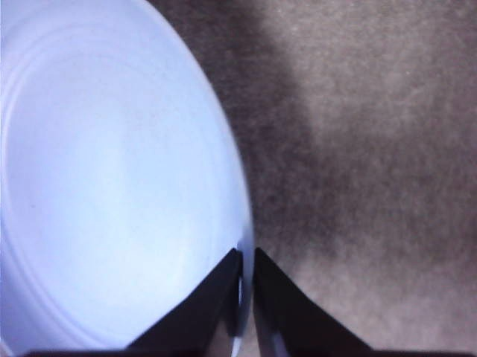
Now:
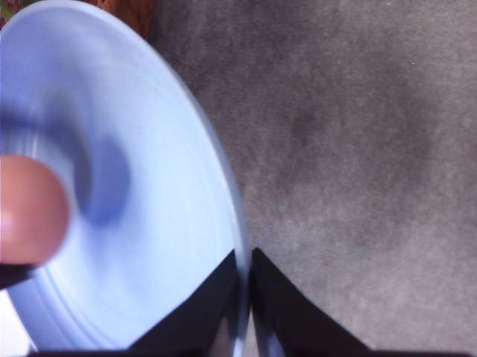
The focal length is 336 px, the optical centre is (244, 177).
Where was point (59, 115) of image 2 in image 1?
out of view
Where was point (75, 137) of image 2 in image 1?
out of view
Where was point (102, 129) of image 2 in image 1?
out of view
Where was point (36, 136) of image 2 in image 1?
out of view
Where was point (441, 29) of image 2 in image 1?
[308, 44]
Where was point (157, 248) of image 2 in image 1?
out of view
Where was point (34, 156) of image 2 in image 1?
out of view
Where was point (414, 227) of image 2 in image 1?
hidden
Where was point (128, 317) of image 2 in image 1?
out of view
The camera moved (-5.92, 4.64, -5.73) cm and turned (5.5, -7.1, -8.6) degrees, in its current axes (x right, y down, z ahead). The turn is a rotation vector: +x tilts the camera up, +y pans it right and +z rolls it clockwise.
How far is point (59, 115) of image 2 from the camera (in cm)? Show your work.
Match in image 1: out of view, so can't triangulate
Depth ≈ 18.5 cm
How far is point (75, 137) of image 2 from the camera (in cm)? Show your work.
Match in image 1: out of view, so can't triangulate
Depth ≈ 18.7 cm
